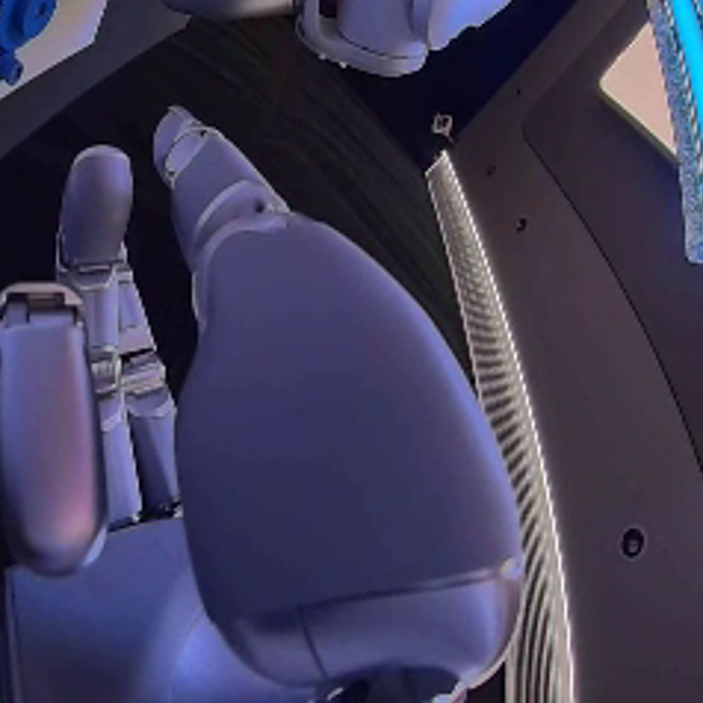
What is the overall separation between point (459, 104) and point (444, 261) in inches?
38.66

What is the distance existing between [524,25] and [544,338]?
2049 millimetres

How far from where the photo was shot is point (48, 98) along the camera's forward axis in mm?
284

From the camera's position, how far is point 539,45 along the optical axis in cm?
267.9

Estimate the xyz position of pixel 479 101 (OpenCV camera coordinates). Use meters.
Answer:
(1.043, -1.410, 2.761)

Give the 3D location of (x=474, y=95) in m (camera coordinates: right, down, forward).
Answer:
(0.993, -1.433, 2.730)

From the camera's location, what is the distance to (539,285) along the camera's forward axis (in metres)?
1.96

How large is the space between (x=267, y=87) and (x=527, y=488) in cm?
176.1

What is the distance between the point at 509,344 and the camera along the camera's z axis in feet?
6.37

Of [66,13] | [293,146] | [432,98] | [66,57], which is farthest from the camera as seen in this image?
[432,98]

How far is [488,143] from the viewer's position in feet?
8.66

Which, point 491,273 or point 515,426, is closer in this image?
point 515,426

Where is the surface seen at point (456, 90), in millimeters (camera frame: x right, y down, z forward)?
(845, -1446, 2675)

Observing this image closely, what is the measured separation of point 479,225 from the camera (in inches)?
94.62

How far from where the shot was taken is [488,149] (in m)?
2.62

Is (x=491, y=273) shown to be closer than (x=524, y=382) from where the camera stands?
No

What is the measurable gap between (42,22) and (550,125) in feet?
9.09

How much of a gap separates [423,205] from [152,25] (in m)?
2.46

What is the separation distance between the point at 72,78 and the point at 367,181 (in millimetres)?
1884

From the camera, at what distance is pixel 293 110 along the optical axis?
1720mm

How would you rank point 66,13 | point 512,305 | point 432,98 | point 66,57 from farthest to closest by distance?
point 432,98 > point 512,305 > point 66,57 > point 66,13

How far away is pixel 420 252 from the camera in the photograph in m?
2.30
